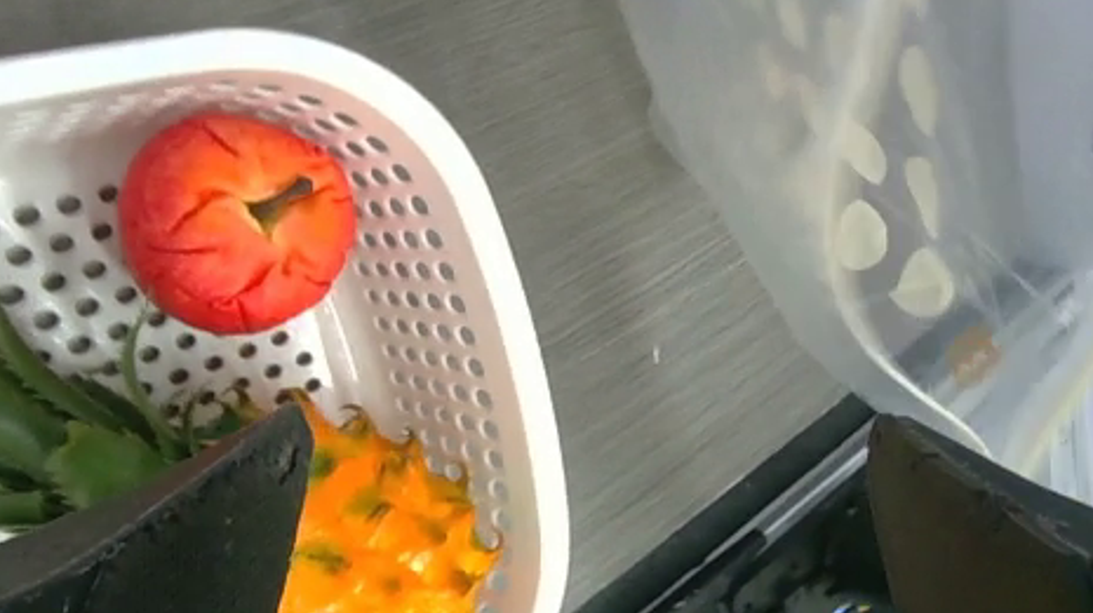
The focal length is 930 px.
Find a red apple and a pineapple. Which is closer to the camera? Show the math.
Red apple: pixel (236, 212), depth ≈ 25.4 cm
Pineapple: pixel (8, 442), depth ≈ 22.7 cm
Depths: 22.7 < 25.4
Closer: pineapple
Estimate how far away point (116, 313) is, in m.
0.294
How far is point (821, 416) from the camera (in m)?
0.578
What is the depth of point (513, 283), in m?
0.289
